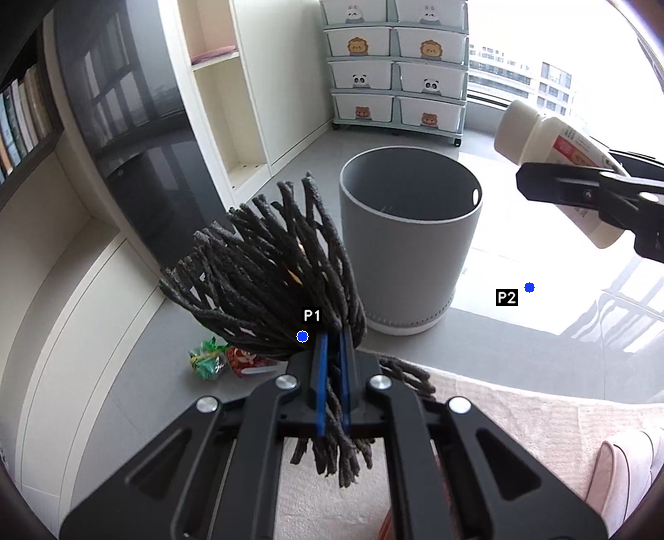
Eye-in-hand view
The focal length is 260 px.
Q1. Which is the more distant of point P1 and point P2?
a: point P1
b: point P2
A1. b

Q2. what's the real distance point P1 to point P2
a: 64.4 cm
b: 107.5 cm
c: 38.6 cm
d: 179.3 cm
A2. a

